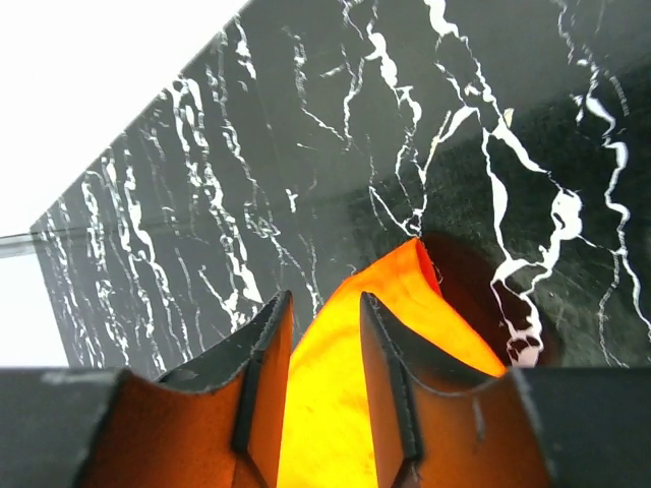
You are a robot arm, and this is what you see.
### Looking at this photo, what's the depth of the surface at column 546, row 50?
~161 mm

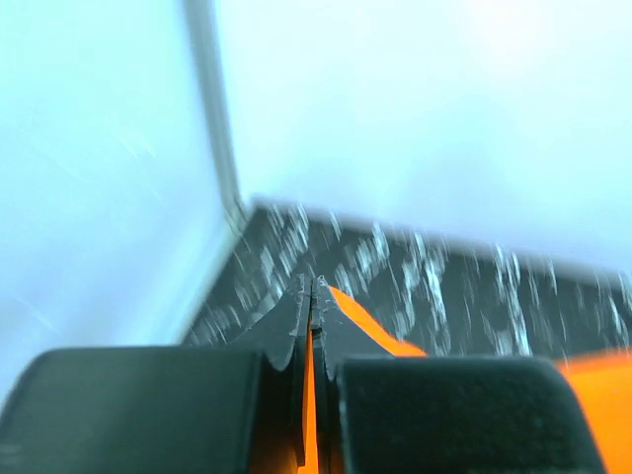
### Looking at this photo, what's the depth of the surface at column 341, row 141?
~628 mm

